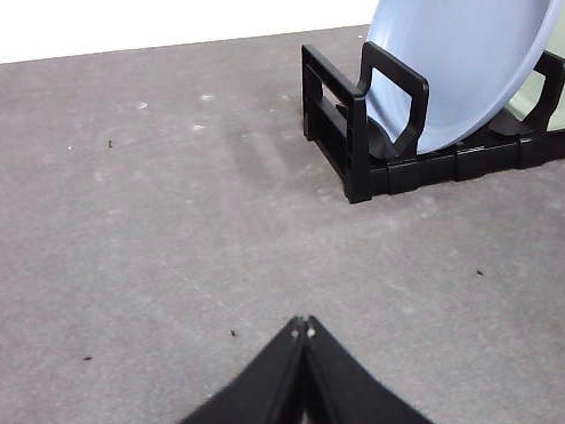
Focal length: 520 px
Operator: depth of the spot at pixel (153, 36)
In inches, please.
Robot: Looks like 27.4 in.
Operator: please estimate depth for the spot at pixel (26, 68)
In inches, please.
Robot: The spot at pixel (26, 68) sits about 25.3 in away.
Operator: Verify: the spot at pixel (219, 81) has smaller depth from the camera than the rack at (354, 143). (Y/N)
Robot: N
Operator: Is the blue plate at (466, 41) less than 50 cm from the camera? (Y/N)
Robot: Y
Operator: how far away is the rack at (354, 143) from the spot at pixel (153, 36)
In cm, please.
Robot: approx 44.9 cm
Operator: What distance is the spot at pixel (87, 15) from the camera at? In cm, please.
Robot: Approximately 66.5 cm.
